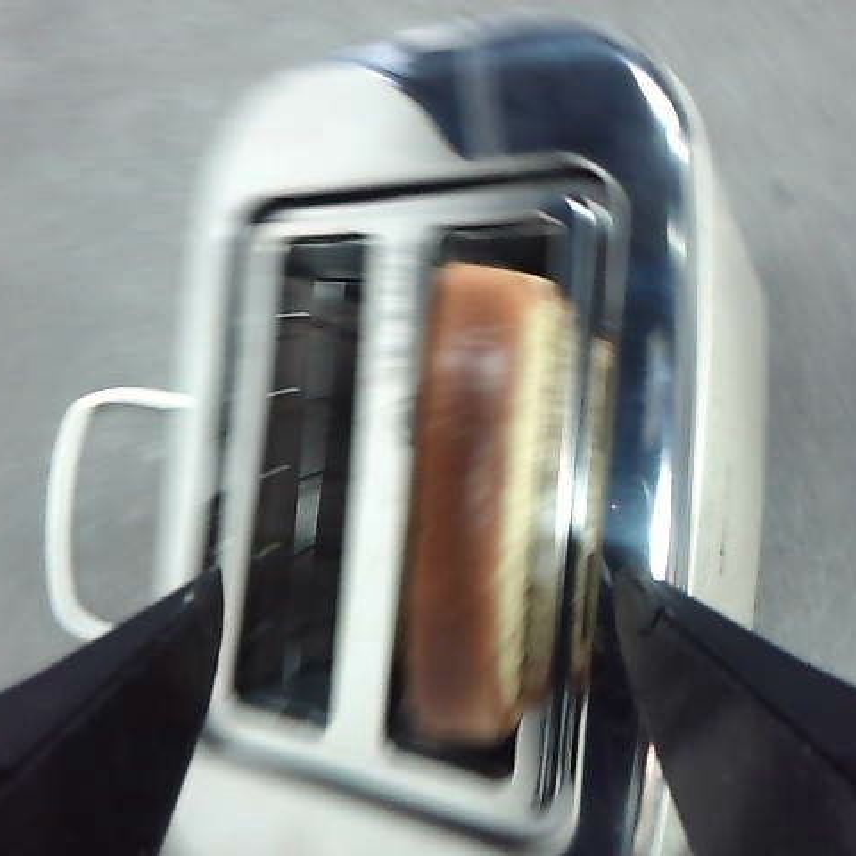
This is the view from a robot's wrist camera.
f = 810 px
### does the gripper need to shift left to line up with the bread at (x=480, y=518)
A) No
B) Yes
A) No

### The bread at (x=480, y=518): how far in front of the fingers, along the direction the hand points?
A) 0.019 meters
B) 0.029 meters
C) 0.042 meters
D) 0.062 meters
C) 0.042 meters

